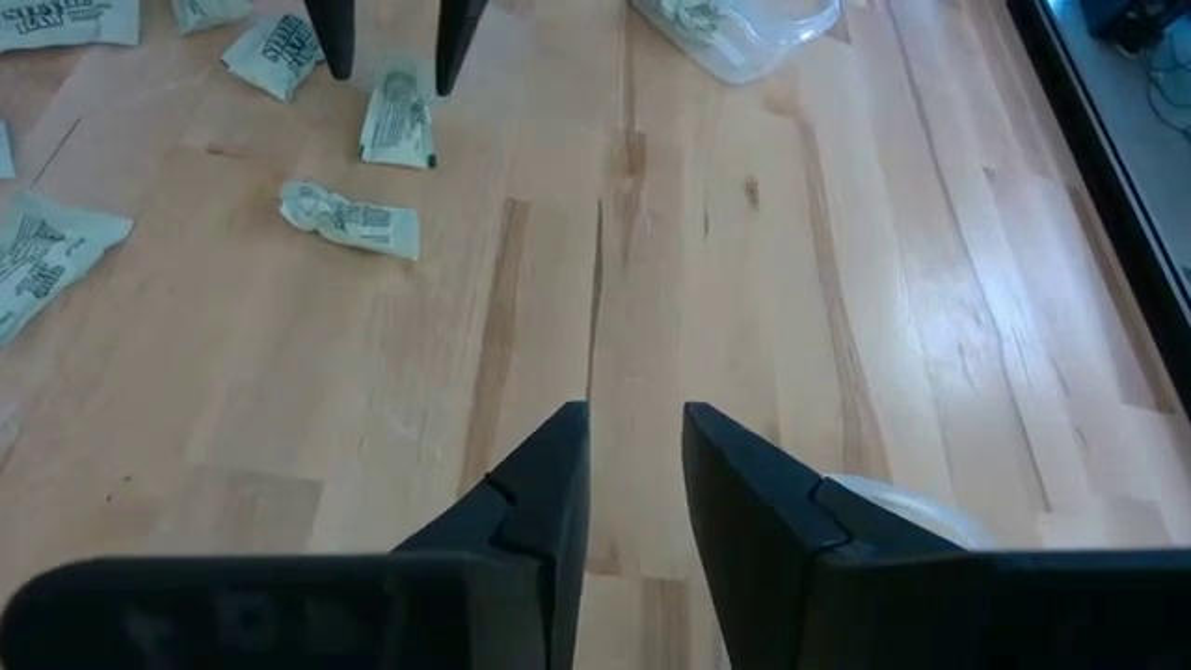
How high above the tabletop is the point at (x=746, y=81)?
It's 0.0 in up.
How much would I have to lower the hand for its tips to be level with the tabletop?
The tips are 4.6 in up.
